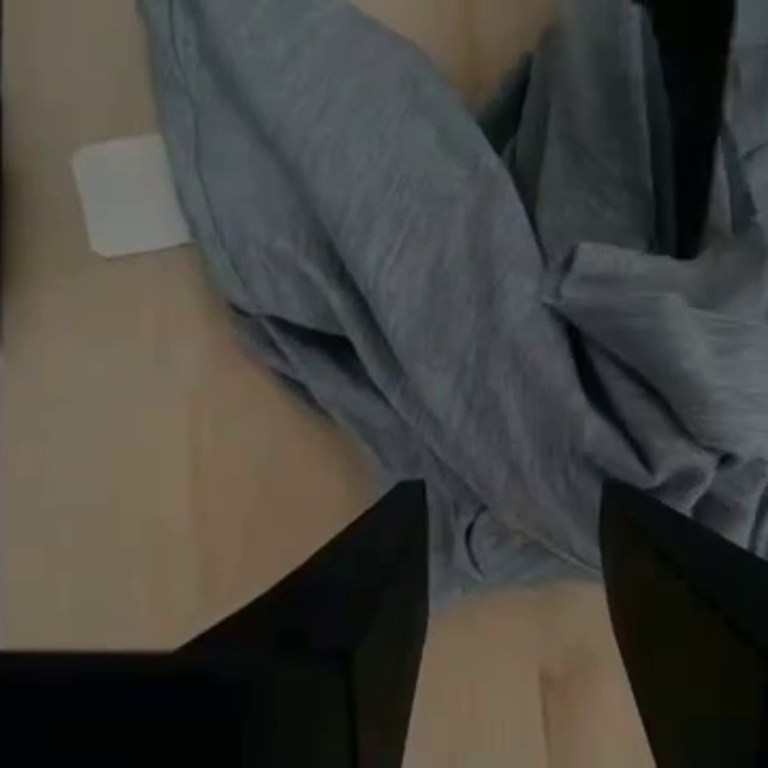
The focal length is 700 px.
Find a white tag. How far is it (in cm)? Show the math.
Pixel: (133, 212)
Edges: (117, 141), (142, 252)
Apparent span = sqrt((142 - 117)**2 + (252 - 141)**2) = 114 px
True span ~ 3.5 cm
Depth = focal length * true span / apparent span = 700 * 3.5 / 114 = 21.5 cm
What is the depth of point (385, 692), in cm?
7.0
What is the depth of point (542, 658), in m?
0.207
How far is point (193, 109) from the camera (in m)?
0.190
